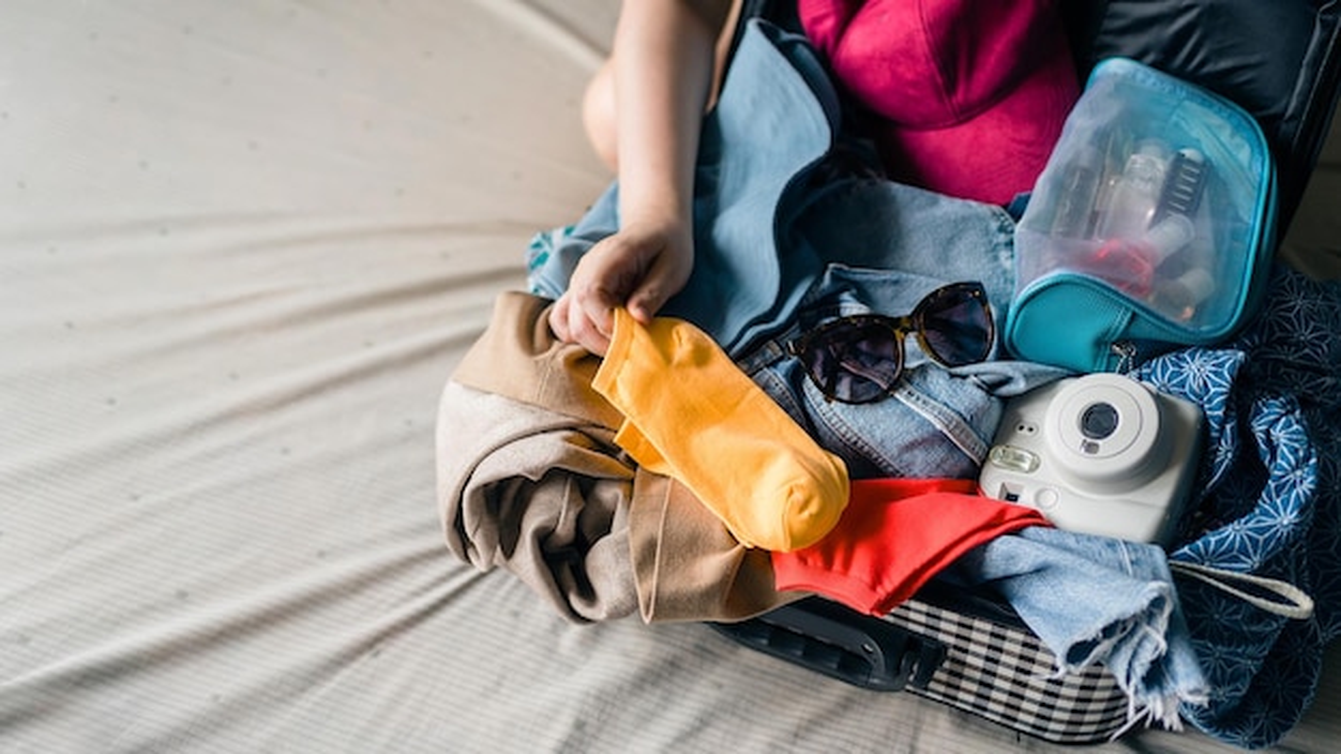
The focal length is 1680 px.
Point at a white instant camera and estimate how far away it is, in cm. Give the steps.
Position in the image: (1097, 457)
Opposite edges: (992, 448), (1196, 465)
Size in pixels = √((1196 - 992)² + (465 - 448)²) = 205 px
Physical size ≈ 11.9 cm
Depth = focal length · physical size / size in pixels = 1680 · 11.9 / 205 = 97.5 cm
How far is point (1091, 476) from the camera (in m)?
0.968
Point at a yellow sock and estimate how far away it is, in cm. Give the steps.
Position in the image: (718, 435)
Opposite edges: (611, 339), (827, 532)
Size in pixels = √((827 - 611)² + (532 - 339)²) = 290 px
Physical size ≈ 17.5 cm
Depth = focal length · physical size / size in pixels = 1680 · 17.5 / 290 = 101.4 cm
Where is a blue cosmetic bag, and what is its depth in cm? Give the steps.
Position in the image: (1142, 225)
Opposite edges: (1070, 367), (1211, 93)
Size in pixels = √((1211 - 1070)² + (367 - 93)²) = 308 px
Physical size ≈ 19.3 cm
Depth = focal length · physical size / size in pixels = 1680 · 19.3 / 308 = 105.3 cm
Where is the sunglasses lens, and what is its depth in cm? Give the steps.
Position in the image: (855, 360)
Opposite edges: (806, 365), (900, 358)
Size in pixels = √((900 - 806)² + (365 - 358)²) = 94 px
Physical size ≈ 5.9 cm
Depth = focal length · physical size / size in pixels = 1680 · 5.9 / 94 = 105.4 cm
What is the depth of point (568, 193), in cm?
142.9
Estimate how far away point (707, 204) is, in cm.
118.0
